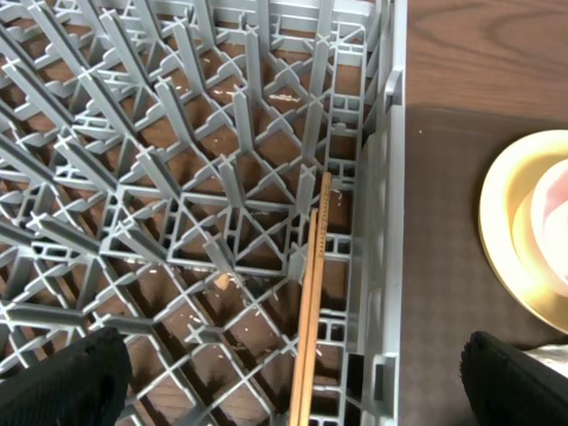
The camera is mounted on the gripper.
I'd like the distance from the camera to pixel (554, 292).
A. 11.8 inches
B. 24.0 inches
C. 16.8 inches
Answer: A.
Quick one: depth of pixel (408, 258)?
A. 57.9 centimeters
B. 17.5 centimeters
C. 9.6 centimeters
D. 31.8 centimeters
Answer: D.
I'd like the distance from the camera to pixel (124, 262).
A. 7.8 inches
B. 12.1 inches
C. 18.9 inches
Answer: B.
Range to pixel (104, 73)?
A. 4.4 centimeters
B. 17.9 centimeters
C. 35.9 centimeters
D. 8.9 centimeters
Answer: C.
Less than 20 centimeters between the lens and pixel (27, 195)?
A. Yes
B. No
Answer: B.
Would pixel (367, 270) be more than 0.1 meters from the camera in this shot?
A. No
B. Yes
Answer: B.
